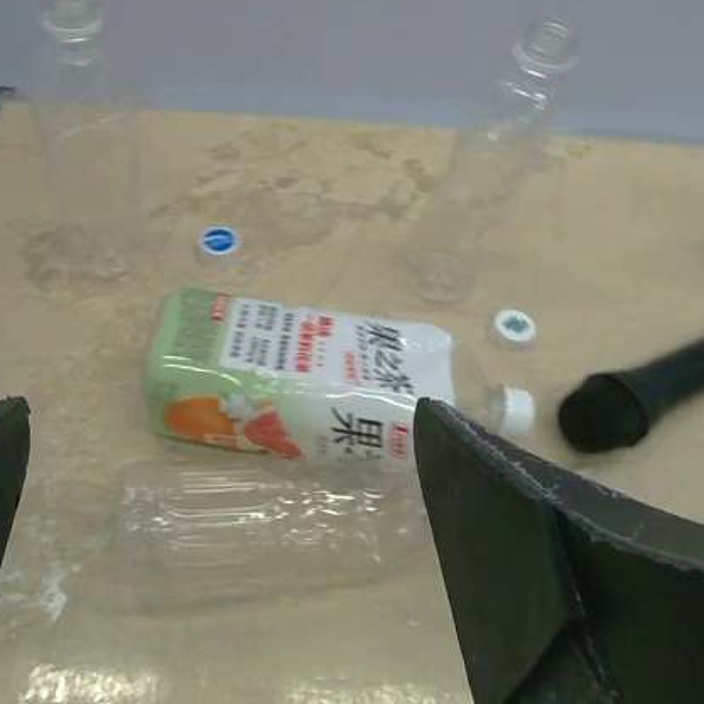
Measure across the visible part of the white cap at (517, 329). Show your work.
True span ≈ 3.3 cm
Edges: (488, 329), (536, 329)
Span in the image = 536 - 488 = 48 px
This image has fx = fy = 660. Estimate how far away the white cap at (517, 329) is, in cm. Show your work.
Distance = focal length * true span / span in the image = 660 * 3.3 / 48 = 45.4 cm
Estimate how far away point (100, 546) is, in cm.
36.8
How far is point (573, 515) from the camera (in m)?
0.082
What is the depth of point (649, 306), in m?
0.500
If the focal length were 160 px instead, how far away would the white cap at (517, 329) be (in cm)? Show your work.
Distance = focal length * true span / span in the image = 160 * 3.3 / 48 = 11.0 cm
